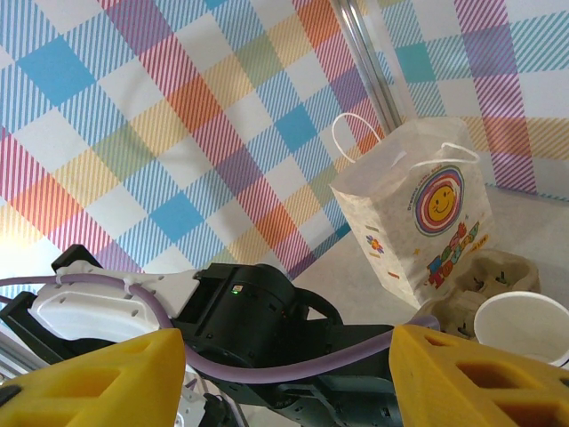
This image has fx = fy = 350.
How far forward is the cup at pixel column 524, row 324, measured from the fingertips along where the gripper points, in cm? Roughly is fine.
21
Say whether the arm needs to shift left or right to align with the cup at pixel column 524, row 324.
right
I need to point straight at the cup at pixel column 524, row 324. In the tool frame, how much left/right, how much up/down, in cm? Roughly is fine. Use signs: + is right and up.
25, -19
